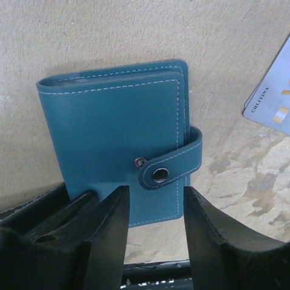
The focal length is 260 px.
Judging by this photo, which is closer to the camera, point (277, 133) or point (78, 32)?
point (78, 32)

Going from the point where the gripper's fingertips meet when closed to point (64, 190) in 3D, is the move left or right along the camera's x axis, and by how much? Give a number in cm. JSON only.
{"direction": "left", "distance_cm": 5.7}

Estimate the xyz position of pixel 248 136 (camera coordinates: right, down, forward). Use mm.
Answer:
(72, -6, 180)

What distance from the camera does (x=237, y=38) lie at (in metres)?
0.145

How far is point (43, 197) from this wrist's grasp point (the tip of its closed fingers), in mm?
68

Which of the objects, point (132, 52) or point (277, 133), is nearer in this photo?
point (132, 52)

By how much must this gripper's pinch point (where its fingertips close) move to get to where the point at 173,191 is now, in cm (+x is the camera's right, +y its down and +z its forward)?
(1.1, 0.1, 1.8)

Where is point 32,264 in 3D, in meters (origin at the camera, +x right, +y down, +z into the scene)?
(-0.018, 0.019, 0.042)

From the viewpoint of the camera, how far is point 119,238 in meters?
0.107

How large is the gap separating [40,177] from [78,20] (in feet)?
0.317

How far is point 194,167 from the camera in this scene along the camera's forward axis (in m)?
0.153

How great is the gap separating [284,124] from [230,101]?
0.156 ft

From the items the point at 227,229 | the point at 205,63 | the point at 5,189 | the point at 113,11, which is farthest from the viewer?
the point at 5,189

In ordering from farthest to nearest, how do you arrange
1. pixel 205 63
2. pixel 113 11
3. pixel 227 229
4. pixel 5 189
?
pixel 5 189 → pixel 205 63 → pixel 113 11 → pixel 227 229

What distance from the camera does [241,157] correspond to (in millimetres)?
189

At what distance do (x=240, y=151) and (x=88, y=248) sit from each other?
0.486 ft

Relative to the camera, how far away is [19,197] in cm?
17.5

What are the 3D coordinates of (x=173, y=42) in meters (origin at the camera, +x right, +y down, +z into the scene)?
(0.016, -0.055, 0.141)

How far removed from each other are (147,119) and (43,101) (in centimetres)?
5.2

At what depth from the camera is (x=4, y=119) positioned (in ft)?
0.485

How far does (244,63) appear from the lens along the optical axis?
0.502ft

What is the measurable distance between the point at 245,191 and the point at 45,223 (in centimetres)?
15.0

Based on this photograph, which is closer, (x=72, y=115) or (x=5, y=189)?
(x=72, y=115)

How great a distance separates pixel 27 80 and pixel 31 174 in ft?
0.196

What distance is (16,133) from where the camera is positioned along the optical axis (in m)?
0.153

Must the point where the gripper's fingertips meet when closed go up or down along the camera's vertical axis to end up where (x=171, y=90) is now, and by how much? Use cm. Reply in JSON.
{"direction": "up", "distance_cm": 5.6}

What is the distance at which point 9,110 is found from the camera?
0.477 ft
